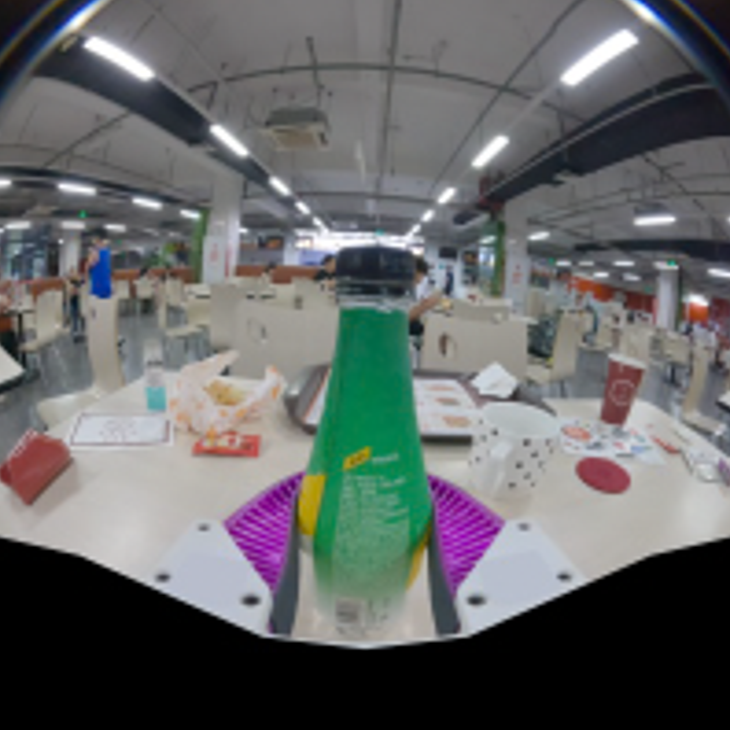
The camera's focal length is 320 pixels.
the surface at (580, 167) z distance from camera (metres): 2.99
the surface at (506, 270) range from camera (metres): 6.11
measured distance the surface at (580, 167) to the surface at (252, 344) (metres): 4.72
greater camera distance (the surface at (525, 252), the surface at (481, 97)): surface at (525, 252)
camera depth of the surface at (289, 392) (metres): 0.48
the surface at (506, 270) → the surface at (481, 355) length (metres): 6.22
